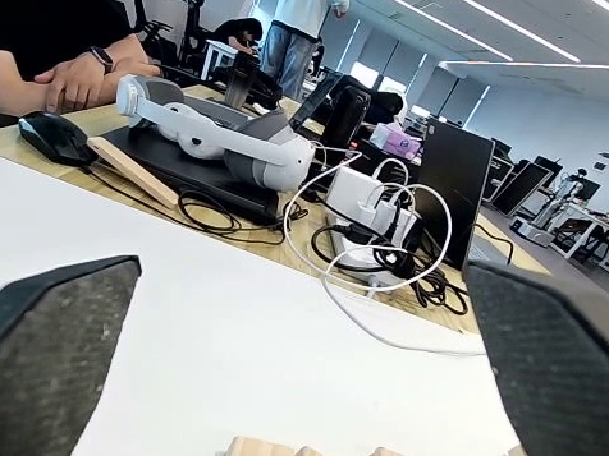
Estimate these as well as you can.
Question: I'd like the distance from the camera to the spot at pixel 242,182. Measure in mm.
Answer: 603mm.

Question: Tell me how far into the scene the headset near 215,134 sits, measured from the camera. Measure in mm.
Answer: Its depth is about 561mm.

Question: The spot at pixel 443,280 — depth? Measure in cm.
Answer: The spot at pixel 443,280 sits about 62.8cm away.

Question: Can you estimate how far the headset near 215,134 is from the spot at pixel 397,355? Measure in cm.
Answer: About 38.4cm apart.

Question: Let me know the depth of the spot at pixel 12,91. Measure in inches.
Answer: Looks like 27.6in.

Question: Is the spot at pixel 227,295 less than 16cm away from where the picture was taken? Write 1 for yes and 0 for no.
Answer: 0

